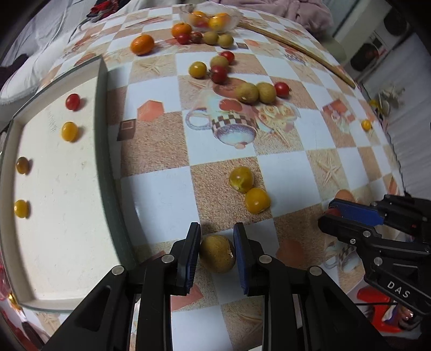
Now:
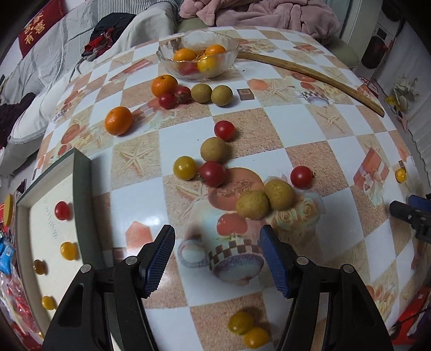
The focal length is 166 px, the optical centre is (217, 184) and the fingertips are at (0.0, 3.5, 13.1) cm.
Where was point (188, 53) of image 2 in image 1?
[202, 14]
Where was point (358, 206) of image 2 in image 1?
[328, 125]
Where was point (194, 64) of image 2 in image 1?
[208, 19]
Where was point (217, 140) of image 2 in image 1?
[223, 57]
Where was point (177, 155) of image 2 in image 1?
[193, 61]
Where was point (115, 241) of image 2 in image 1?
[125, 115]
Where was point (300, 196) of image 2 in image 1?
[280, 101]
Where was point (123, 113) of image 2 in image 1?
[148, 39]
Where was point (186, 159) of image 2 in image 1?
[201, 63]
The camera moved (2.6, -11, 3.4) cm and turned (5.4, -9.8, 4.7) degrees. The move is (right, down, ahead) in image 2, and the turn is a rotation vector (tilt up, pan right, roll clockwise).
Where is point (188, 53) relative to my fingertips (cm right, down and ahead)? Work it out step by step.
Match in image 1: (202, 14)
Lens distortion: too large to triangulate
Estimated depth ≈ 20.5 cm
Right of the camera ≈ -4.6 cm
Down from the camera ≈ -21.1 cm
Offset = (right, down, depth) - fingertips = (-4.6, -21.1, 20.5) - (0.0, 3.5, 13.1) = (-4.6, -24.6, 7.4) cm
Is that point where the fingertips would close? no
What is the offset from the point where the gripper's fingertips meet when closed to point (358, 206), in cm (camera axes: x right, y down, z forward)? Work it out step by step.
Match in image 1: (328, 125)
Lens distortion: too large to triangulate
Estimated depth ≈ 13.9 cm
Right of the camera ≈ 16.3 cm
Down from the camera ≈ 2.6 cm
Offset = (right, down, depth) - fingertips = (16.3, 2.6, 13.9) - (0.0, 3.5, 13.1) = (16.3, -0.9, 0.8) cm
Is that point where the fingertips would close? no
